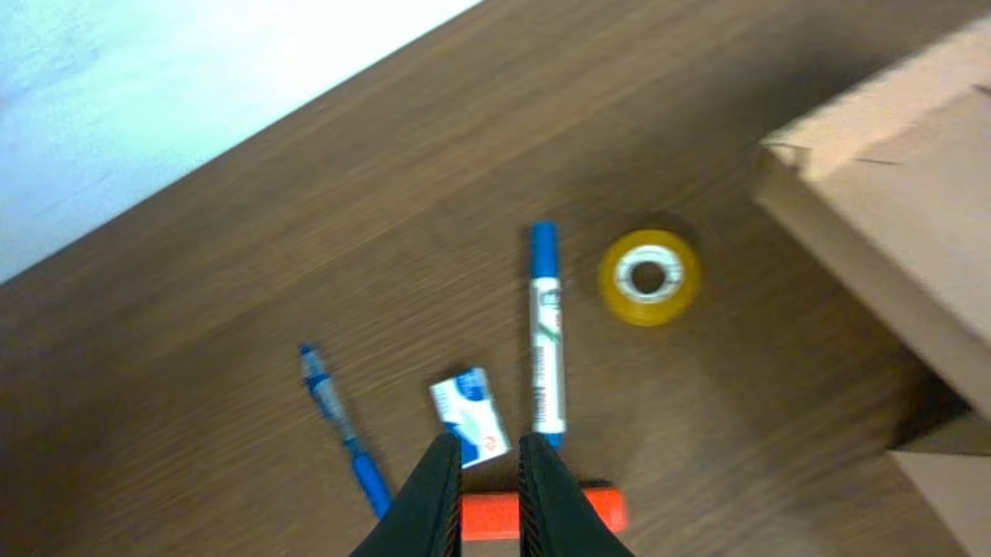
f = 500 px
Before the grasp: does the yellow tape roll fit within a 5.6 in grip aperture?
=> yep
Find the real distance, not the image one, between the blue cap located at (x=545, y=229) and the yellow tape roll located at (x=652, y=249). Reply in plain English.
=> Straight line: 2.7 in.
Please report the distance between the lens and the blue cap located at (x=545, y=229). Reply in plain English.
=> Roughly 12.8 in from the viewpoint.
